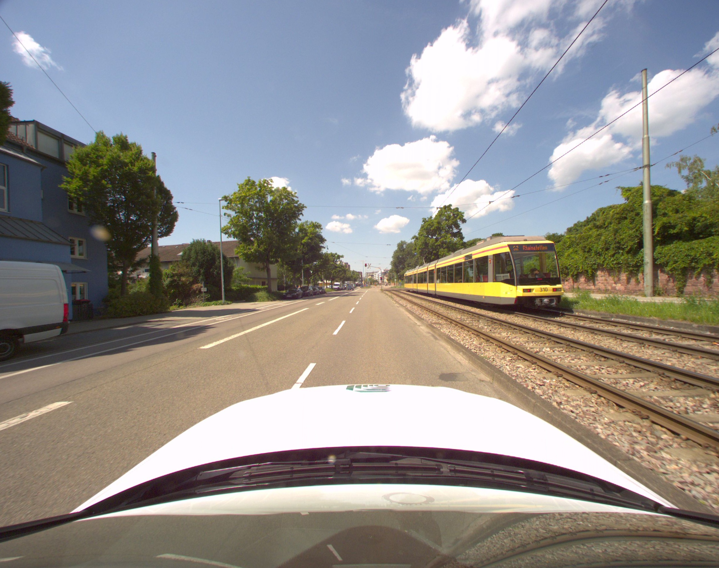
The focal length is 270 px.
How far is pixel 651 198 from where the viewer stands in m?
15.0

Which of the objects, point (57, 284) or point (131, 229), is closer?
point (57, 284)

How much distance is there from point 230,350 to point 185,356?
874 millimetres

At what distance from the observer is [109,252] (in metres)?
16.6

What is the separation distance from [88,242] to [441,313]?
72.5 ft

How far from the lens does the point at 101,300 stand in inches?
703

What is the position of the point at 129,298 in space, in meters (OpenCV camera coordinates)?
(-13.77, 0.90, 15.76)

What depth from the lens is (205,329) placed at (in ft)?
34.7

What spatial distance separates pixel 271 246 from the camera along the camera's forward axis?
3346cm

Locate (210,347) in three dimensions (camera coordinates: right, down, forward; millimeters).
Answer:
(-3780, 1579, 6617)

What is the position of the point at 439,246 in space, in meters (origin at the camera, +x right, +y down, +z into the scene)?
(16.35, -7.71, 58.62)

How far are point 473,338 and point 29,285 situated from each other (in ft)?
41.2

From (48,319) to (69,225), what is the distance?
1224 centimetres

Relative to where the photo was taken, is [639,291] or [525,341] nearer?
[525,341]

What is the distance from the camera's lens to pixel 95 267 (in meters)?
17.5

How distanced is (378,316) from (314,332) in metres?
4.58

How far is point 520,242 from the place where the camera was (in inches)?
431

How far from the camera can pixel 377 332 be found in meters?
8.29

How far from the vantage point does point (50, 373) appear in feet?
17.3

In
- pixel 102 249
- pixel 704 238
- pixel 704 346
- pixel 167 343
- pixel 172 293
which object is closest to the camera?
pixel 704 346

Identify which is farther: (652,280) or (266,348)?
(652,280)

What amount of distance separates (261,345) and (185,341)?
275 cm

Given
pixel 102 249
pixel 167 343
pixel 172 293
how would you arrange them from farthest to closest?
pixel 172 293 → pixel 102 249 → pixel 167 343
